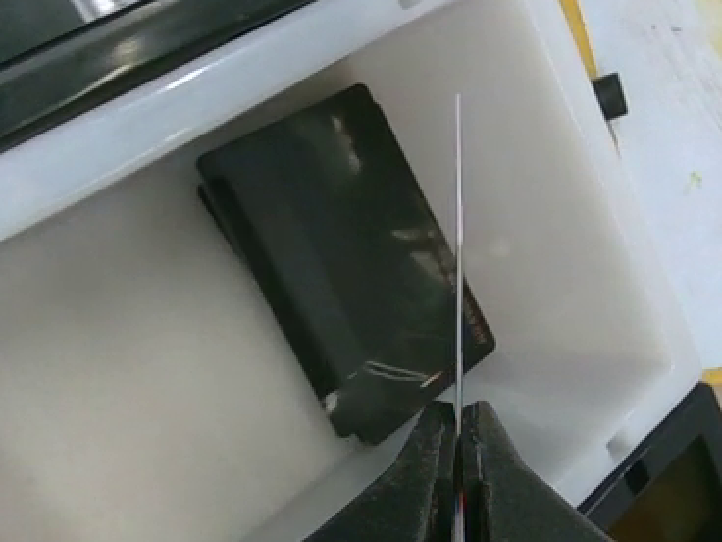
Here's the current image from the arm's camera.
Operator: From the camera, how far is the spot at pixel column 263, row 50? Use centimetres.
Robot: 13.4 centimeters
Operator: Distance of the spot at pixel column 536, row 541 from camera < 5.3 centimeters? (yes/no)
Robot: no
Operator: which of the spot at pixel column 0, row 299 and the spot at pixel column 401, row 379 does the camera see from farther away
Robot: the spot at pixel column 401, row 379
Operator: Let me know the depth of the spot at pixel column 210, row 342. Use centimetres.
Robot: 20.9 centimeters
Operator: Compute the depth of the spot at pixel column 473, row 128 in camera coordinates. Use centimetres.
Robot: 19.2 centimeters
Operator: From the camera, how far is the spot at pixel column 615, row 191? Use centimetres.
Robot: 17.1 centimeters
